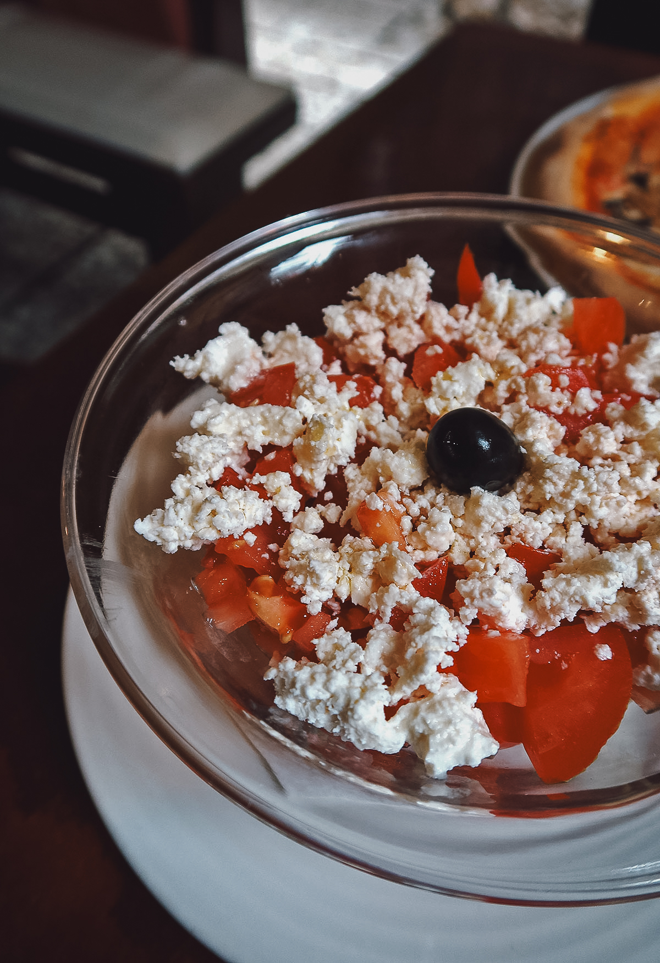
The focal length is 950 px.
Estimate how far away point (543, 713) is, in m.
0.205
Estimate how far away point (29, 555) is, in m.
0.265
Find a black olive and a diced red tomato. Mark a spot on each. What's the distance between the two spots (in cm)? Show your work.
Black olive: at (473, 450), depth ~ 22.1 cm
Diced red tomato: at (575, 698), depth ~ 20.5 cm
Offset across the image ~ 5.7 cm
Depth offset = 22.1 - 20.5 = 1.6 cm
Straight-line distance = sqrt(offset across the image**2 + depth offset**2) = sqrt(5.7**2 + 1.6**2) = 5.9 cm
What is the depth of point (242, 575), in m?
0.224
